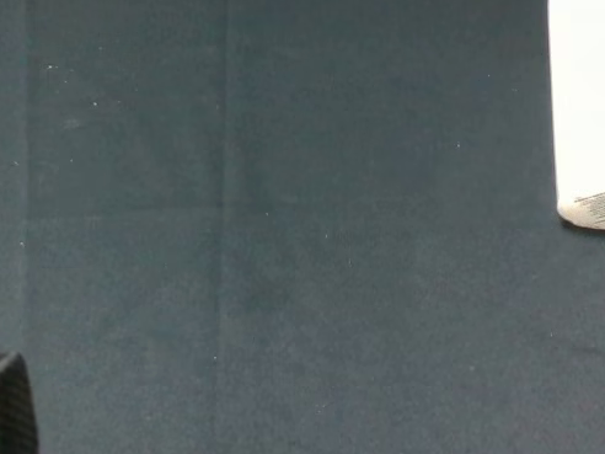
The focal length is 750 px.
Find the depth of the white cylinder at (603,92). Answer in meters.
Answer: About 0.408 m from the camera.
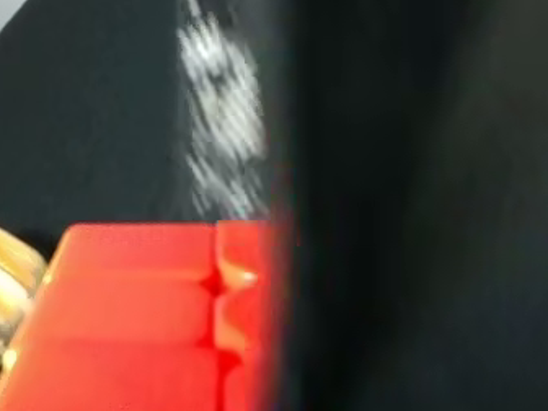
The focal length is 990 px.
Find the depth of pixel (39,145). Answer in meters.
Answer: About 0.500 m from the camera.
